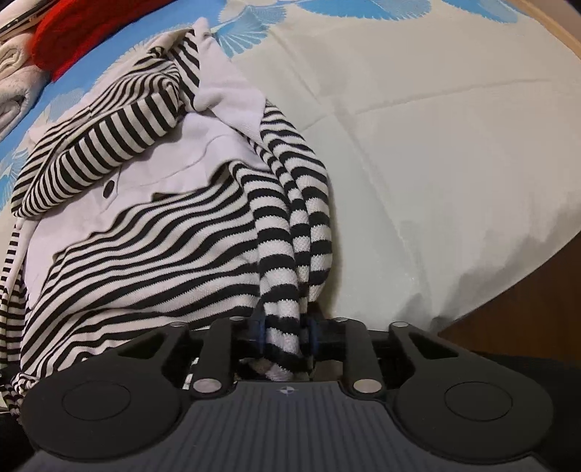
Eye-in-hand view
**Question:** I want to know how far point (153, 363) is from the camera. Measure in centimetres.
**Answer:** Roughly 6.1 centimetres.

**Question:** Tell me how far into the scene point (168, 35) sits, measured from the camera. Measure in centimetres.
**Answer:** I'd say 28.8 centimetres.

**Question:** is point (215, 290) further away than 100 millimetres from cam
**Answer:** yes

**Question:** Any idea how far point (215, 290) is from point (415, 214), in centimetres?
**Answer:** Just about 14.5 centimetres.

